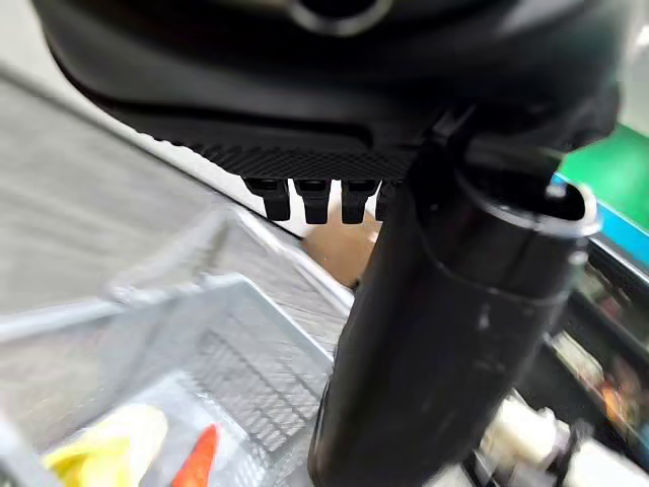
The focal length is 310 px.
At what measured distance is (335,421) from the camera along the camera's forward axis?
0.096 metres

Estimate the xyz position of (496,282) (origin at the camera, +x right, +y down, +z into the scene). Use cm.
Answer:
(2.9, 0.5, 5.7)

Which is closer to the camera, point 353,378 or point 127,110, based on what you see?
point 127,110

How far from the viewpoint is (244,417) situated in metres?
0.500

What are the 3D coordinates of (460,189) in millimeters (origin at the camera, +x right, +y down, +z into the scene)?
(22, -12, 55)

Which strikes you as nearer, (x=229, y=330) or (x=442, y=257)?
(x=442, y=257)

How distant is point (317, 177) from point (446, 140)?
0.046 metres

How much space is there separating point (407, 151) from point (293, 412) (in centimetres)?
50.2

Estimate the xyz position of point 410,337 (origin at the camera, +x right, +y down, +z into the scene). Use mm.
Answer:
(16, 18, 69)

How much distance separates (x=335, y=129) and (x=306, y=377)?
465mm

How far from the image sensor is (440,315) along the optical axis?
0.064 metres

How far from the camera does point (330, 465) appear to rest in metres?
0.101

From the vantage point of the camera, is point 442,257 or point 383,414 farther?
point 383,414

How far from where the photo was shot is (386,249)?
71 millimetres

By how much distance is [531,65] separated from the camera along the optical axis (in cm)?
4.6

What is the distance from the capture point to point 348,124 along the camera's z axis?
57mm

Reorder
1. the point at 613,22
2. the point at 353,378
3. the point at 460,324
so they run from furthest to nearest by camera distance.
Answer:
the point at 353,378, the point at 460,324, the point at 613,22

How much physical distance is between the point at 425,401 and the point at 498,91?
65 millimetres

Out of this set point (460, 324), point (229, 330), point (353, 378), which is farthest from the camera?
point (229, 330)

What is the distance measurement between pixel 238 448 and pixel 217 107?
0.547 m

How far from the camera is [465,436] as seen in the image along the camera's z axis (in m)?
0.077

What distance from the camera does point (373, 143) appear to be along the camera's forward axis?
6.2 cm

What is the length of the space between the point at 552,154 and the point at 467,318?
1.35 inches
